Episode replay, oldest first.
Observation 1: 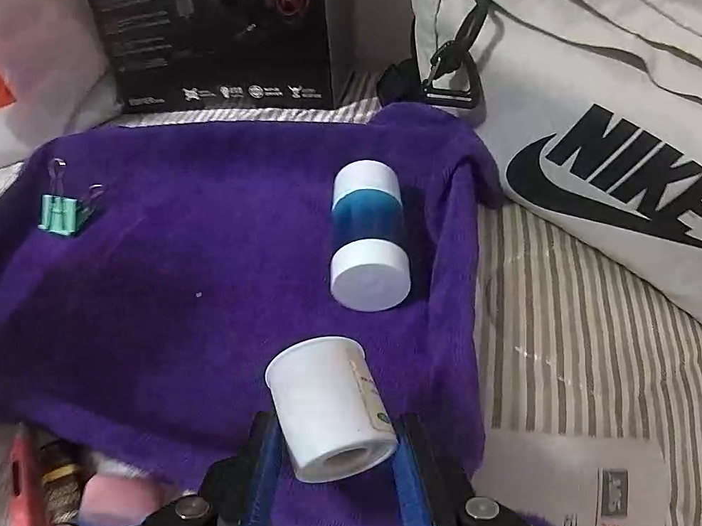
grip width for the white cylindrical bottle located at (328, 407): 2.7 cm
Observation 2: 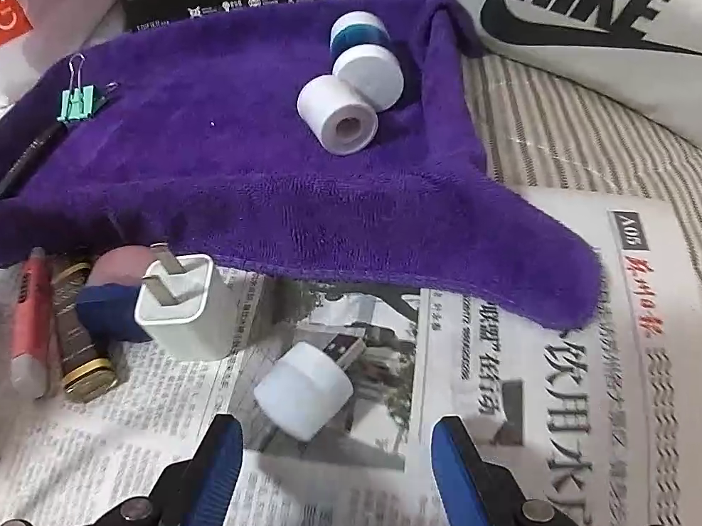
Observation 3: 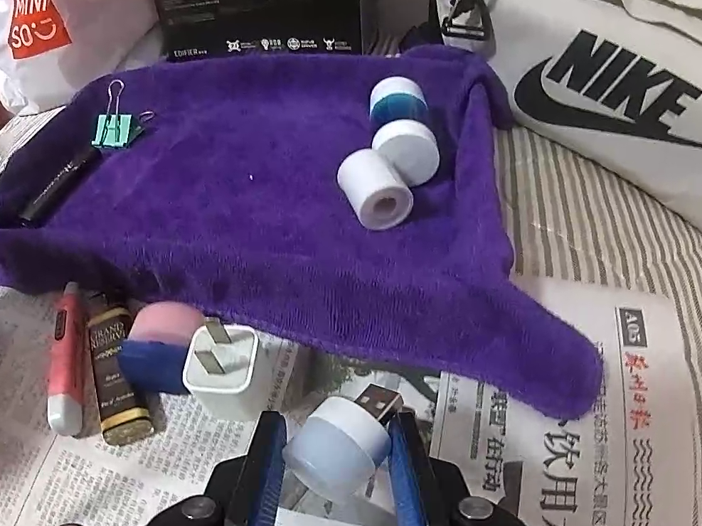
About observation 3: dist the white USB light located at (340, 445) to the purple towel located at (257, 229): 14.4 cm
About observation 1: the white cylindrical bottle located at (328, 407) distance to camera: 10.8 cm
